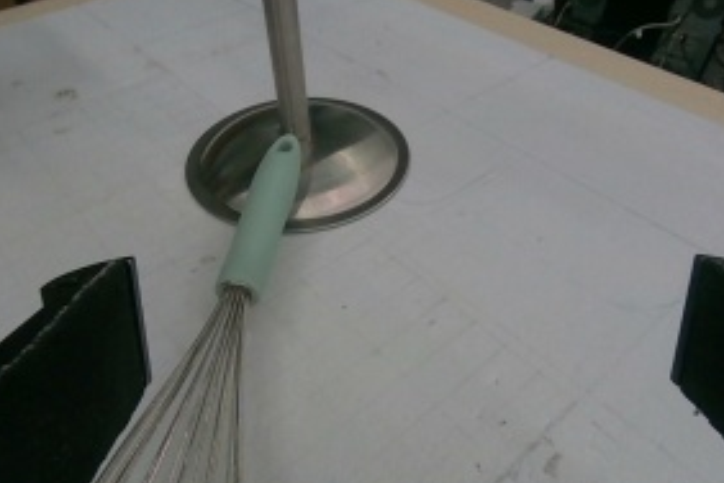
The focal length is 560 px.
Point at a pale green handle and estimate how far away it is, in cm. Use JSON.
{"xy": [270, 196], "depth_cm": 29.1}
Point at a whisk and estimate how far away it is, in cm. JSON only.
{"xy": [170, 471], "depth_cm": 22.1}
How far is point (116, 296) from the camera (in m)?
0.084
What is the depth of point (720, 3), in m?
1.448
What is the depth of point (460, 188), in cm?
34.7
